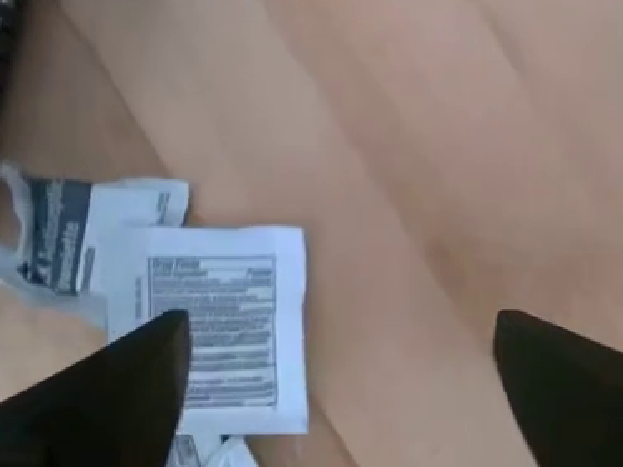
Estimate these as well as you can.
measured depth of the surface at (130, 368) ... 0.077 m
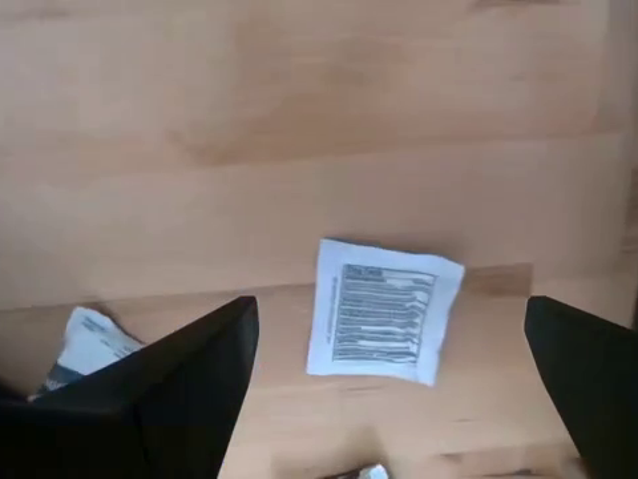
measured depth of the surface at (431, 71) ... 0.134 m
